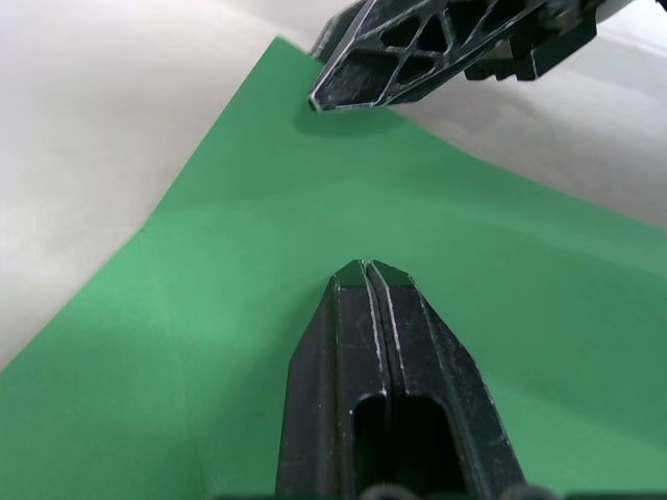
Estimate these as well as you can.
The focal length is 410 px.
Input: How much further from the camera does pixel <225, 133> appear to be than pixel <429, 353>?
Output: 58 millimeters.
